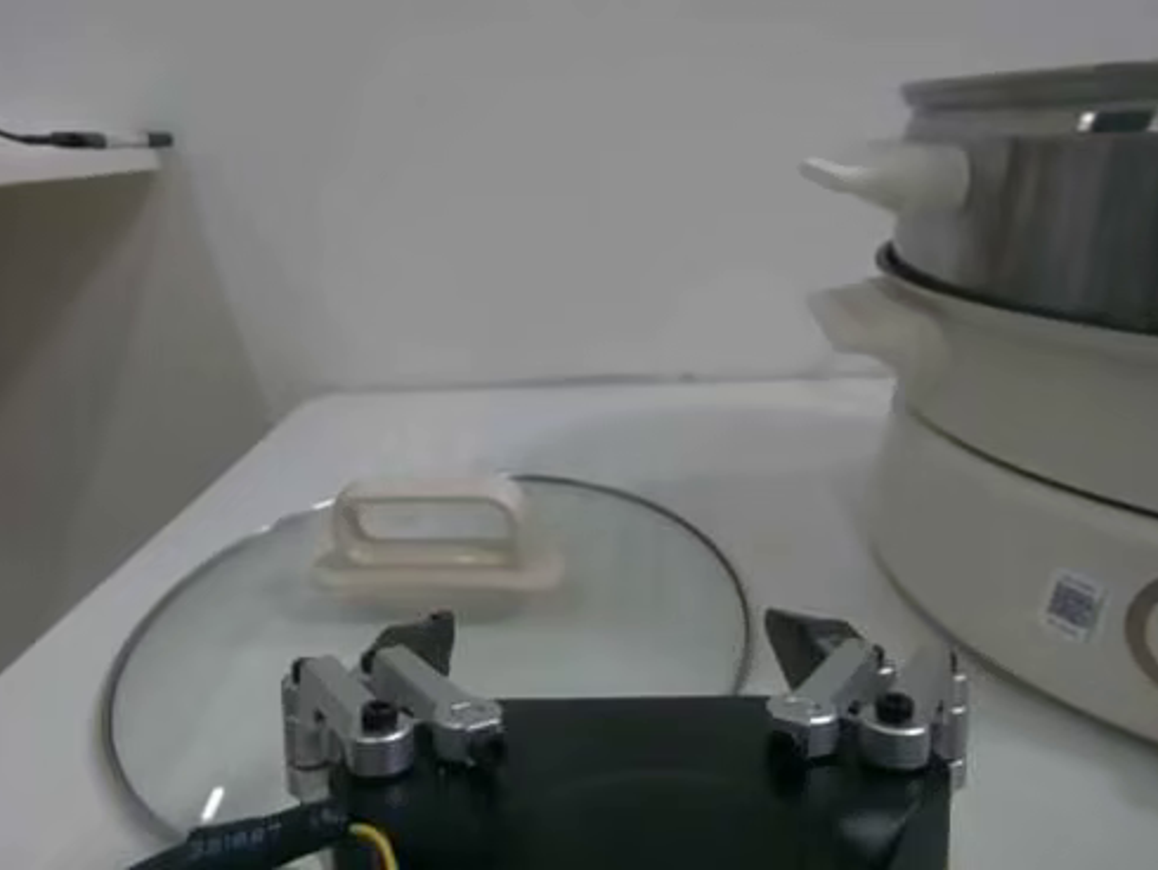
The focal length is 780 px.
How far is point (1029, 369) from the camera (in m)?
0.26
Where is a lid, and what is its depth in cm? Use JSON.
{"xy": [629, 620], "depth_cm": 35.3}
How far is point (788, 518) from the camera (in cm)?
43.6
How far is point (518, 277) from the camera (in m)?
0.64
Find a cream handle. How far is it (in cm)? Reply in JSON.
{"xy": [367, 552], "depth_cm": 35.7}
